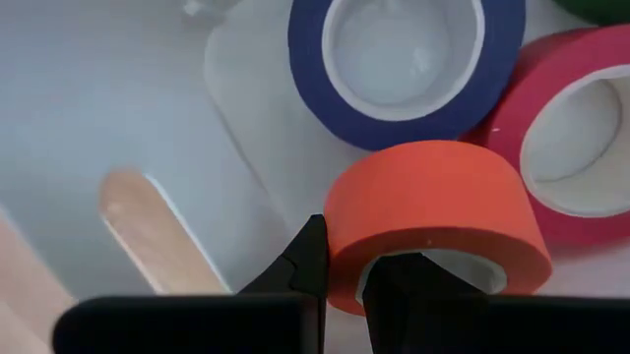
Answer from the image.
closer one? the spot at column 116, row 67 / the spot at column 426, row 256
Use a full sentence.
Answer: Looking at the spot at column 116, row 67 and the spot at column 426, row 256, what sits nearer the lens is the spot at column 426, row 256.
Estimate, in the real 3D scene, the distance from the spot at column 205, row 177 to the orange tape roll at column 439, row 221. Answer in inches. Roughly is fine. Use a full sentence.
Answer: Measured in 3D, the distance from the spot at column 205, row 177 to the orange tape roll at column 439, row 221 is 4 in.
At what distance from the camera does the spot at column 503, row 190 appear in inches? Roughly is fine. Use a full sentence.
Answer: The spot at column 503, row 190 sits 3 in from the camera.
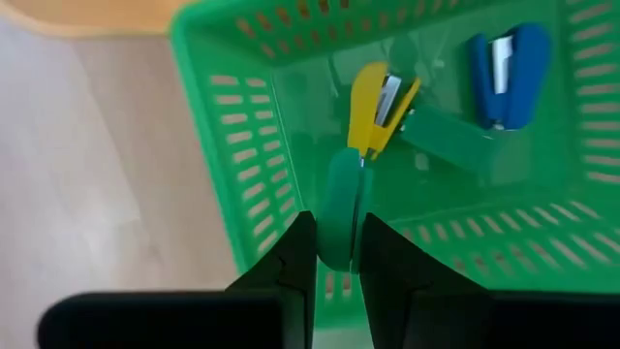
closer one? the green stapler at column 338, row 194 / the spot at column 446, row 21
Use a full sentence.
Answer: Looking at the green stapler at column 338, row 194 and the spot at column 446, row 21, what sits nearer the lens is the green stapler at column 338, row 194.
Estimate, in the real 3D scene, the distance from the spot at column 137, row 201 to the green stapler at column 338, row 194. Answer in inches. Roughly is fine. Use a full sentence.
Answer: Measured in 3D, the distance from the spot at column 137, row 201 to the green stapler at column 338, row 194 is 5 in.
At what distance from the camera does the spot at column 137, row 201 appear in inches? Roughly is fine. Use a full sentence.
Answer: The spot at column 137, row 201 sits 7 in from the camera.
